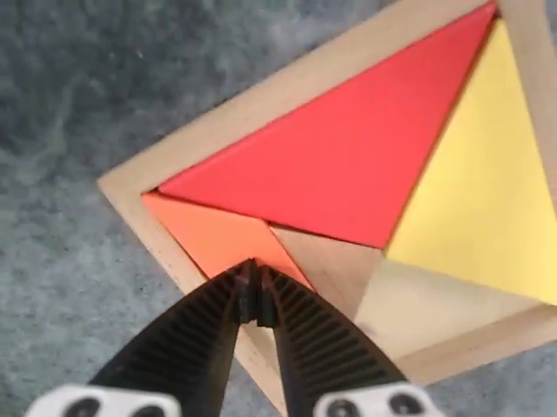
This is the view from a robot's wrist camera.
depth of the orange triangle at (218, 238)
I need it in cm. 12.4cm.
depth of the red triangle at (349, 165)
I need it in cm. 11.6cm.
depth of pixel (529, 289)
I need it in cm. 13.1cm.
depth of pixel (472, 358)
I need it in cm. 14.2cm.
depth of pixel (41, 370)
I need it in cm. 15.3cm.
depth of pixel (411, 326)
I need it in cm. 14.4cm.
